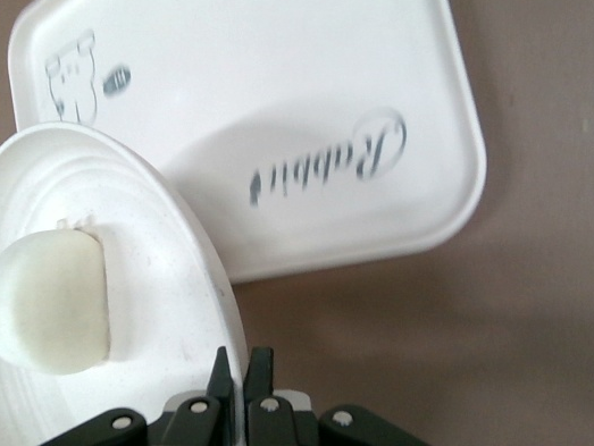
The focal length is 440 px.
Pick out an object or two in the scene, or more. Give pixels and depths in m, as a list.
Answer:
- bun (47, 302): 0.174 m
- tray (250, 84): 0.232 m
- plate (147, 278): 0.186 m

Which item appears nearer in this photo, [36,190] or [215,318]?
[215,318]

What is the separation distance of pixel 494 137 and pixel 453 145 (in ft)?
0.05

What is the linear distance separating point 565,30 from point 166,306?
0.621 feet

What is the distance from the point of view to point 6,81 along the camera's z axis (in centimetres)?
35.0

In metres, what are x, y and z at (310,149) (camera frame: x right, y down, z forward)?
(0.007, -0.036, 0.217)

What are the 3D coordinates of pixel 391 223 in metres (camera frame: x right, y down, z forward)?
(0.042, 0.000, 0.199)

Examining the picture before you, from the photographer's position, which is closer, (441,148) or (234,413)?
(234,413)

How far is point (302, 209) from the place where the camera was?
22.1 cm

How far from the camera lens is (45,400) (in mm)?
230

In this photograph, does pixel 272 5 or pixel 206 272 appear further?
pixel 272 5

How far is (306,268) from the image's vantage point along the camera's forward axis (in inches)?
8.71

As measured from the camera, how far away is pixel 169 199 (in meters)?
0.15

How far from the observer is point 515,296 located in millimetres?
180

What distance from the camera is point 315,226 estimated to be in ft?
0.71

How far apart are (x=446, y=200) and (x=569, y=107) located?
5.6 cm

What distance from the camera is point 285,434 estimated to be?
105 millimetres
